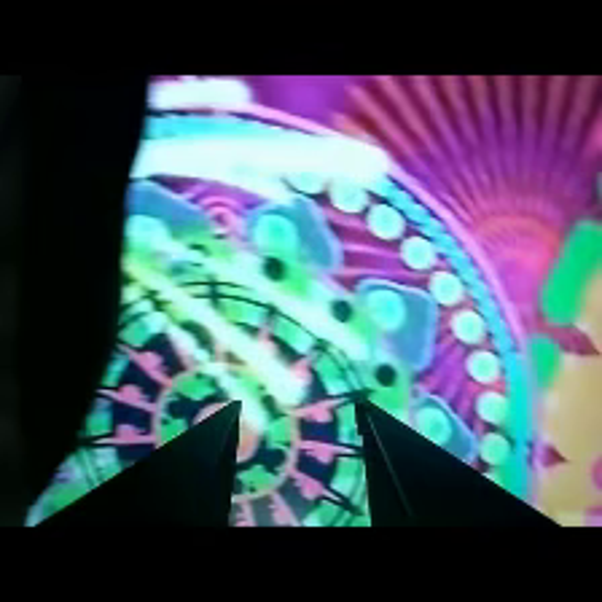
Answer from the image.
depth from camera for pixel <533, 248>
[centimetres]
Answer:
roughly 29.3 cm
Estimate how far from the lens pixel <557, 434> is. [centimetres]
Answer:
roughly 30.4 cm
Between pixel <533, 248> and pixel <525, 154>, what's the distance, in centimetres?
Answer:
roughly 4.2 cm
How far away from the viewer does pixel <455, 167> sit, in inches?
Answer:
roughly 11.4 in
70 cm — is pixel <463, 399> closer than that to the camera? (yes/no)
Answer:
yes
